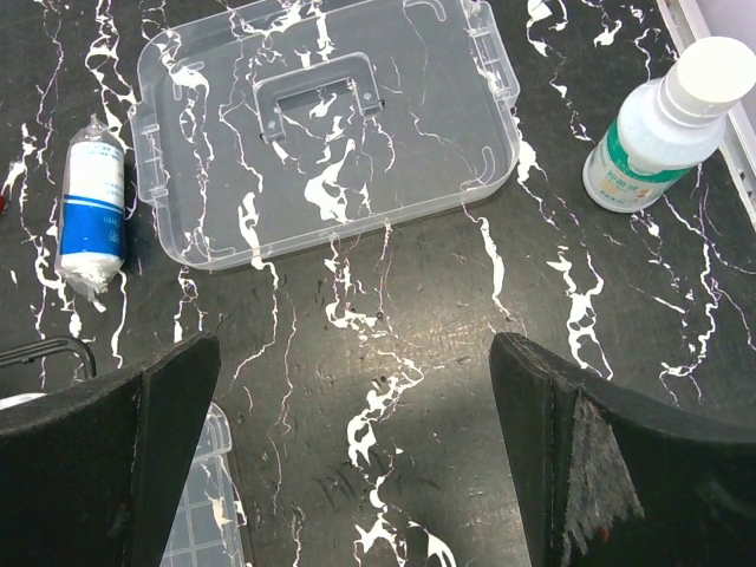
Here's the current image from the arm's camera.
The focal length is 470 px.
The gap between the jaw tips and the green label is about 0.172 meters.
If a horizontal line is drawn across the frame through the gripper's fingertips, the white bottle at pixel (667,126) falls above it.
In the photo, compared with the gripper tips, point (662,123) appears higher.
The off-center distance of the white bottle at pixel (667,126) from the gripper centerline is 0.136 meters right.
